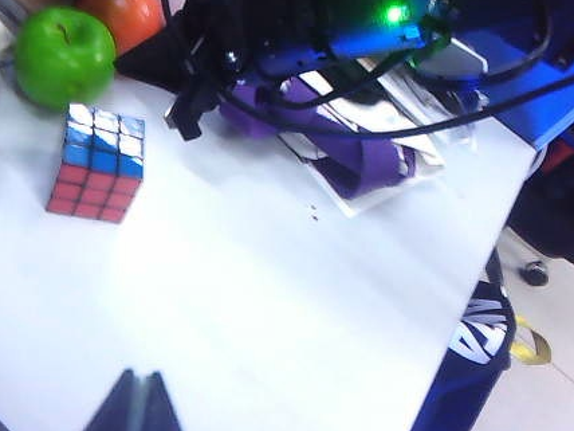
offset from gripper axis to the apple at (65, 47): 9.6 centimeters left / 8.5 centimeters down
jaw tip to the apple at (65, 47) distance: 39.0 centimeters
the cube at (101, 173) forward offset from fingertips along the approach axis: 27.7 centimeters
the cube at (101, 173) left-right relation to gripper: left
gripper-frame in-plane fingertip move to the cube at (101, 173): 6.0 centimeters left / 13.9 centimeters down
